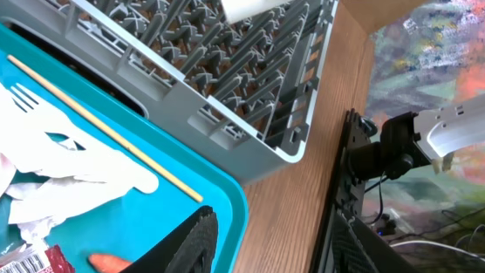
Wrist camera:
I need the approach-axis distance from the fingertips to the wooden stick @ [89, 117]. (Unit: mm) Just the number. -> 191
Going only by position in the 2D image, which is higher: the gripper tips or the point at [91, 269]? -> the gripper tips
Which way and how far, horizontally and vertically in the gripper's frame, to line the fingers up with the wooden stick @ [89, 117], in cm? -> 19.3 to the left and 5.4 down
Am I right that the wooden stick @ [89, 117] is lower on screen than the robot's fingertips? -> no
